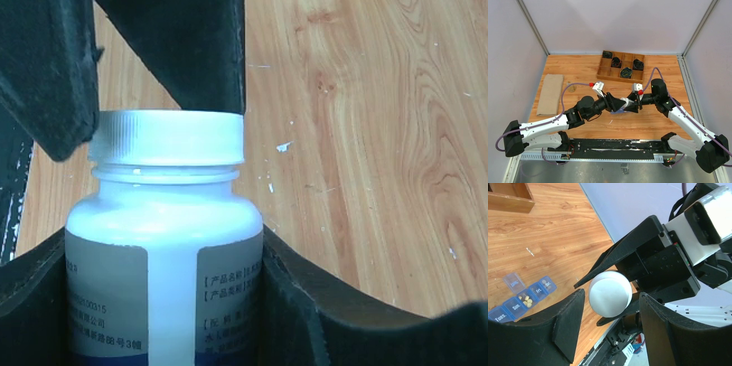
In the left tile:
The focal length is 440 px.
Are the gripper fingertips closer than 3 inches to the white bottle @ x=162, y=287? yep
